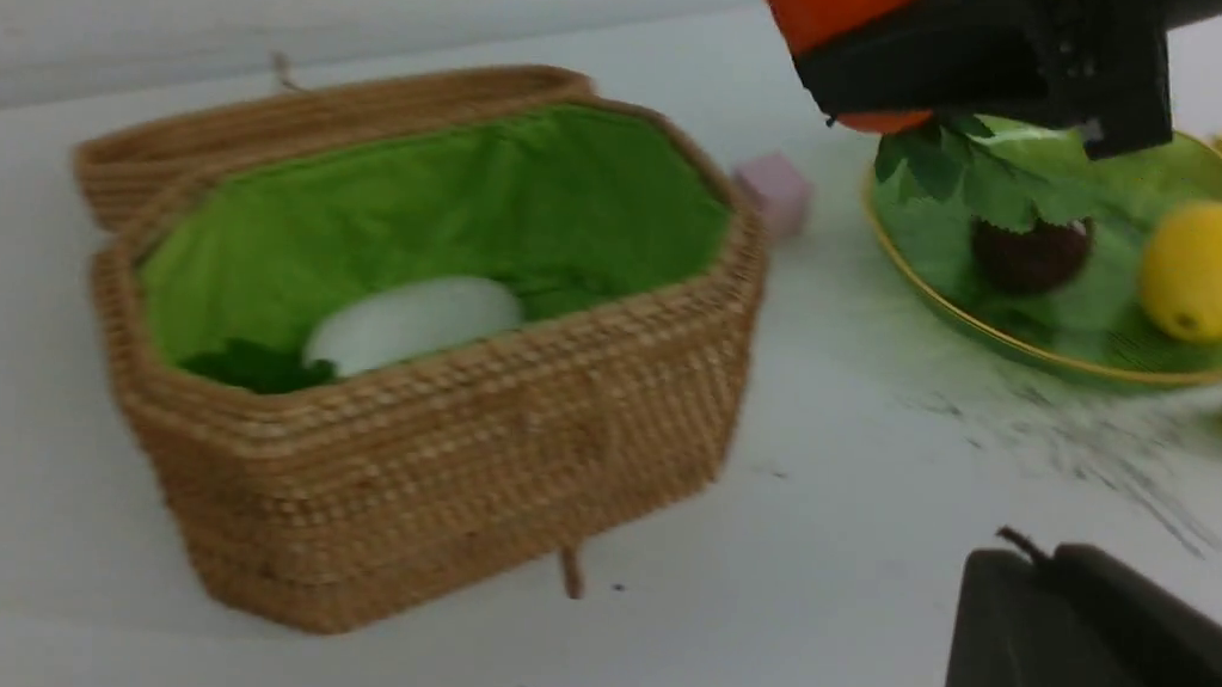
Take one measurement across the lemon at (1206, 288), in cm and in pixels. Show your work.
True span ≈ 7.8 cm
Endpoints: (1199, 342), (1219, 202)
Apparent span = sqrt((1219 - 1199)^2 + (342 - 202)^2) = 141 px
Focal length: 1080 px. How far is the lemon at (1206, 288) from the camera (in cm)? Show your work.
Distance from the camera = focal length * true span / apparent span = 1080 * 7.8 / 141 = 59.7 cm
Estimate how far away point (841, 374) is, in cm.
57.1
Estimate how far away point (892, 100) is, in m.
0.32
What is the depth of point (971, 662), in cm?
11.2
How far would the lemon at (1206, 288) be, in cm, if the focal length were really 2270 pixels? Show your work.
Distance from the camera = focal length * true span / apparent span = 2270 * 7.8 / 141 = 125.6 cm
